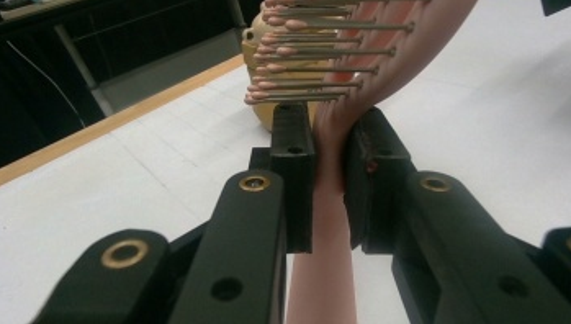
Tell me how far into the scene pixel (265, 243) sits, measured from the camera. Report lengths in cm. 6.1
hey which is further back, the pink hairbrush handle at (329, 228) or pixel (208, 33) pixel (208, 33)
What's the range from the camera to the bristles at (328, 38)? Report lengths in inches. 3.8
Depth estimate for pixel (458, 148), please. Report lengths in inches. 9.5
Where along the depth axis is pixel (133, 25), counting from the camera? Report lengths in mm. 1571
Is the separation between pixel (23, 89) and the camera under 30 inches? No
